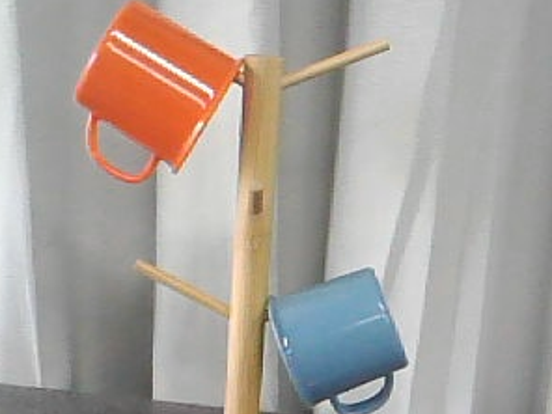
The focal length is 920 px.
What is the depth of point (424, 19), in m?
0.611
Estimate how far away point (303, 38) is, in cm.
65.1
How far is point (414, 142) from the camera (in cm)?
64.1
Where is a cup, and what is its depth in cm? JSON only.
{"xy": [338, 342], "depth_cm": 53.0}
